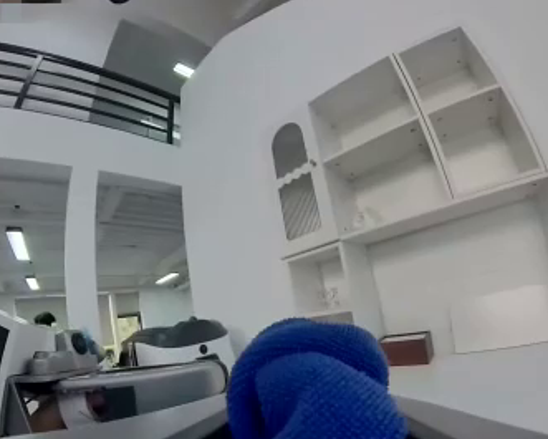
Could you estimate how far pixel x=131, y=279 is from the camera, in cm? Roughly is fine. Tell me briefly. 470 centimeters from the camera.
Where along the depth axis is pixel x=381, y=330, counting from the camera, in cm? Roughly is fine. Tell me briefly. Close to 90 centimeters.
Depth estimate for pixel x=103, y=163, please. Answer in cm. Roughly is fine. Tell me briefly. Depth: 194 centimeters.
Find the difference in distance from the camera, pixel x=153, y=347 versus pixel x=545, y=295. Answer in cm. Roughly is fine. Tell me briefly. Something like 61 centimeters.
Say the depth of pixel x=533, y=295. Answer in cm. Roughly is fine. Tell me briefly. I'd say 55 centimeters.
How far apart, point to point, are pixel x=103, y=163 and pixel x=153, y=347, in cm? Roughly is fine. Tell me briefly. Straight line: 158 centimeters.
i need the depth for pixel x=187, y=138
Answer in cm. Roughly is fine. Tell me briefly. 246 centimeters from the camera.
